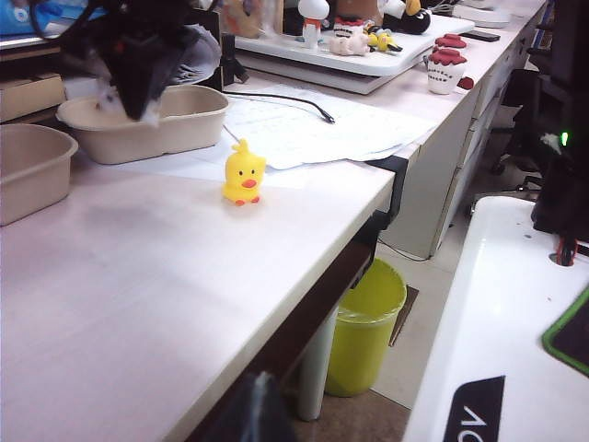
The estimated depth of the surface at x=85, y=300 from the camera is 12 inches.
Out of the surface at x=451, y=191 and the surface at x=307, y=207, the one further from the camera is the surface at x=451, y=191.
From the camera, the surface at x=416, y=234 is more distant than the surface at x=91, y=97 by 42 inches.
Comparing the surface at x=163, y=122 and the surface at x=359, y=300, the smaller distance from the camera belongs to the surface at x=163, y=122.
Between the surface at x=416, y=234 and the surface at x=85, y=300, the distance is 55 inches.
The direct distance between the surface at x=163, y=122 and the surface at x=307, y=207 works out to 7 inches.
